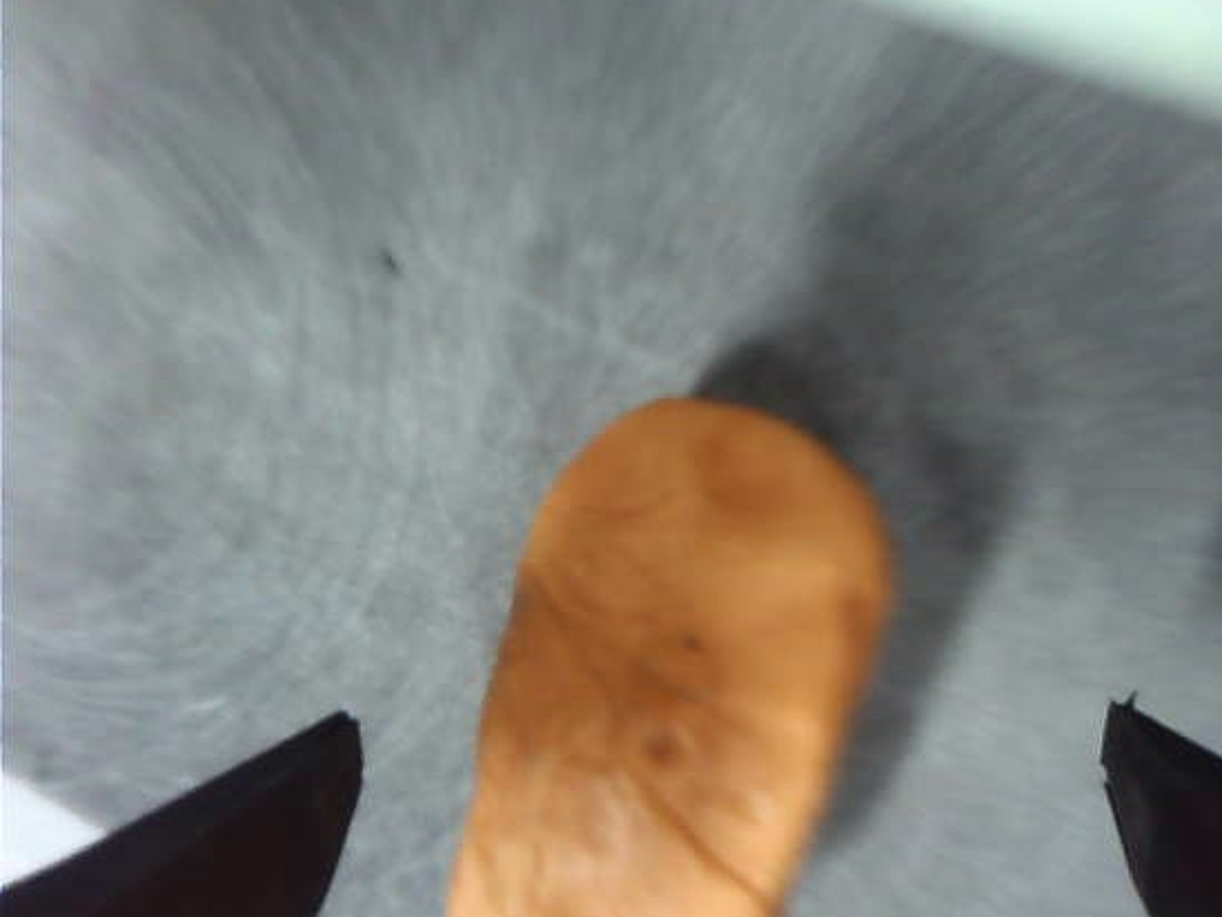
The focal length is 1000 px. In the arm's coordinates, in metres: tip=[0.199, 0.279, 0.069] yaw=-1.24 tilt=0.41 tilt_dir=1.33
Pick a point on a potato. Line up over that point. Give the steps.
Potato: at (673, 702)
Going straight down, the gripper lands at: (738, 742)
Error right in the picture ≈ -0.009 m
Error up in the picture ≈ 0.004 m
Picture right, in the arm's axes = (cos(yaw), sin(yaw)) = (cos(-1.24), sin(-1.24)) = (0.325, -0.946)
Picture up, in the arm's axes = (-sin(yaw), cos(yaw)) = (0.946, 0.325)
Move = error right * picture right + error up * picture up = -0.009 * (0.325, -0.946) + 0.004 * (0.946, 0.325) = (0.001, 0.010) m
Target = tip + move = (0.199, 0.279) + (0.001, 0.010) = (0.200, 0.289) m
Length of the move = sqrt(0.001^2 + 0.010^2) = 0.010 m
Lined up to begin with (within 0.02 m)? 0.010 < 0.02, so yes
